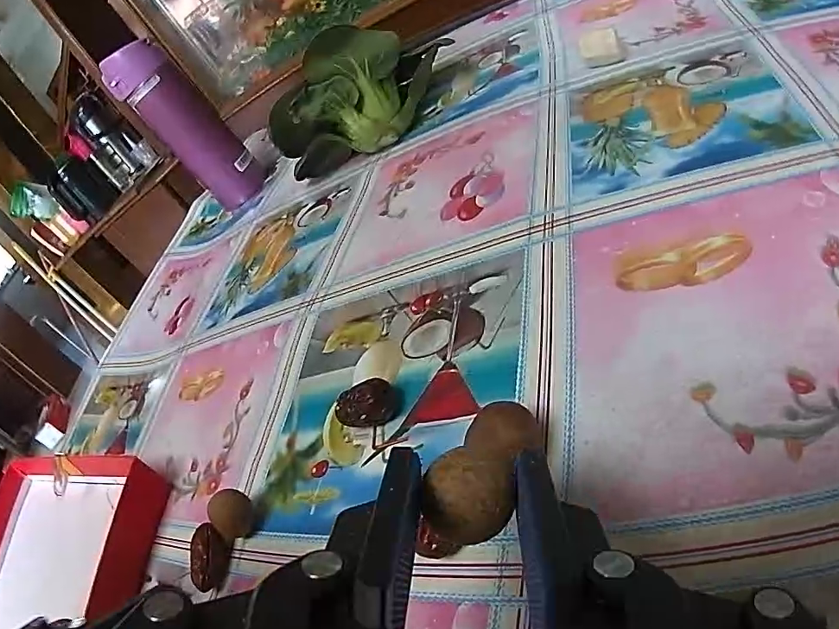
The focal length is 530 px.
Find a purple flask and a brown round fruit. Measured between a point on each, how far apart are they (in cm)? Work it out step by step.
Purple flask: at (138, 73), depth ≈ 40.8 cm
Brown round fruit: at (470, 498), depth ≈ 11.2 cm
Offset in the image plane ≈ 43.0 cm
Depth offset = 40.8 - 11.2 = 29.6 cm
Straight-line distance = sqrt(offset in the image plane^2 + depth offset^2) = sqrt(43.0^2 + 29.6^2) = 52.2 cm
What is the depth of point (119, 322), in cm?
193.8
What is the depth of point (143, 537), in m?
0.235
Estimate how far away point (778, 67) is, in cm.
23.3
